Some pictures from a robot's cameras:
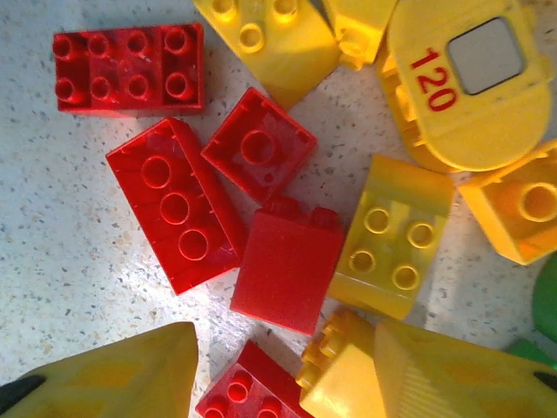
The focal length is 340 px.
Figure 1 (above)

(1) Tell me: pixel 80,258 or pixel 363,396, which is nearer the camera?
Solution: pixel 363,396
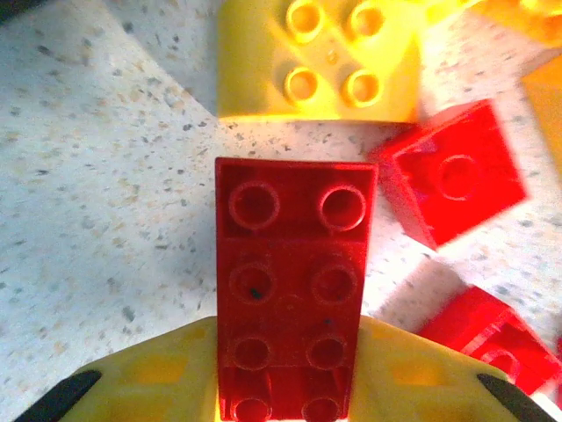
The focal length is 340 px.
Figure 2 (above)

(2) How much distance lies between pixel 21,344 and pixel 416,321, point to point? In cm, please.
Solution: 13.9
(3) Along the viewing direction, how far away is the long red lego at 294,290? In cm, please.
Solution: 7.1
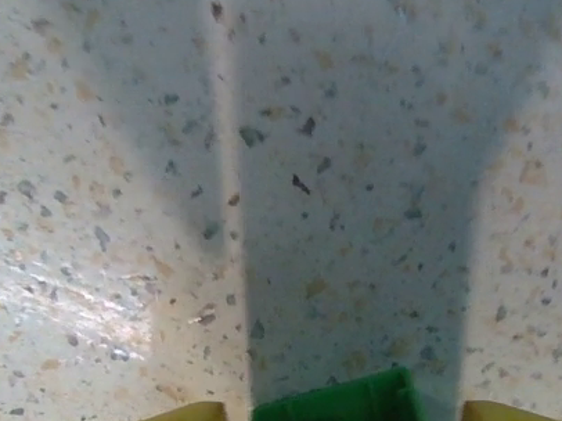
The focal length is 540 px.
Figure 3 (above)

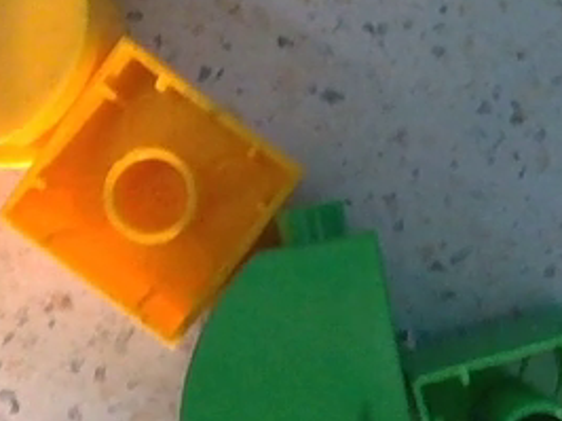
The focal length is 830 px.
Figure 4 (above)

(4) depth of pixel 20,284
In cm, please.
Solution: 13.9
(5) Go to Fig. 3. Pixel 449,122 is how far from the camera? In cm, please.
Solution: 9.3
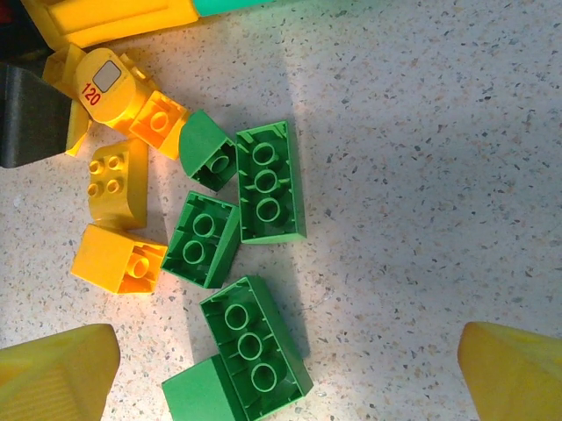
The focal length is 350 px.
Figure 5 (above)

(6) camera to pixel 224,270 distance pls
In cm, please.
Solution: 19.6
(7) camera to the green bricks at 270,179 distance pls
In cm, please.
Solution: 19.5
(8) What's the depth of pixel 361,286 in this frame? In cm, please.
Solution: 18.0
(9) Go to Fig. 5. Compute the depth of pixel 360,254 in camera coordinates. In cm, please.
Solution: 18.4
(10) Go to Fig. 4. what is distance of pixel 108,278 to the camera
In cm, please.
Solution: 11.7
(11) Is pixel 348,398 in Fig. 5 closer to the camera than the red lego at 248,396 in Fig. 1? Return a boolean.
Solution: false
